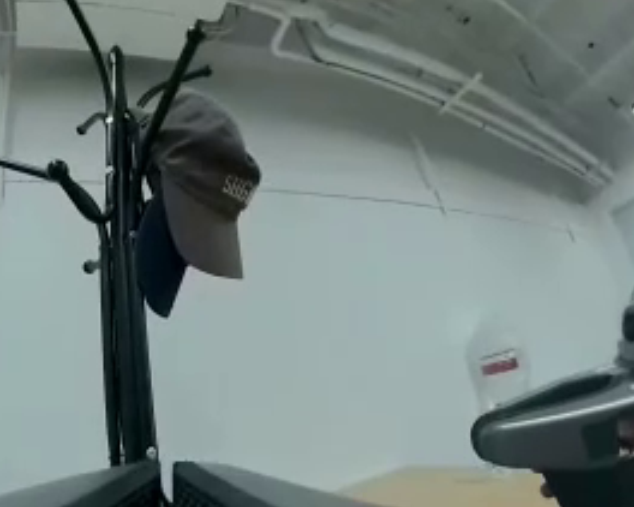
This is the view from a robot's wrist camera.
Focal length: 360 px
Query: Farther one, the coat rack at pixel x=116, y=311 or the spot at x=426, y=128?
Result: spot at x=426, y=128
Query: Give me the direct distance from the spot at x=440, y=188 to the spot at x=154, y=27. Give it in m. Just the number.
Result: 2.11
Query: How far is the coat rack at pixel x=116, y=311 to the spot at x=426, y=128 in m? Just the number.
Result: 3.14
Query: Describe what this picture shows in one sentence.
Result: A black coat rack with a greyish-brown cap and a dark blue cap hanging on it stands in front of a pale wall, with a clear bottle with a red label and a dark grey device to the right and pipes along the ceiling.
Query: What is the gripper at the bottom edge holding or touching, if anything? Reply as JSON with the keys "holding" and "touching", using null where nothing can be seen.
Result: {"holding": null, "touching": null}
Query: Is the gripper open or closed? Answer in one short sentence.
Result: It looks nearly closed, with only a narrow gap between the two dark jaws at the bottom edge.
